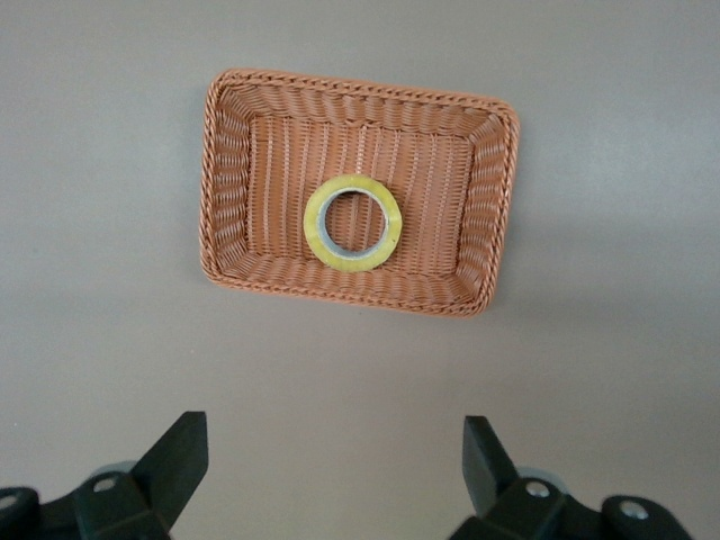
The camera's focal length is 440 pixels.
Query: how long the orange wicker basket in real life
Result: Approximately 350 mm
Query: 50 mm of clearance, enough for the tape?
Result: Nope
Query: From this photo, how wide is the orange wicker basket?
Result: Approximately 246 mm
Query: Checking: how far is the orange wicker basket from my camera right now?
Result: Approximately 535 mm
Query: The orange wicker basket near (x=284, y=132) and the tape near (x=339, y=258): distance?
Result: Approximately 172 mm
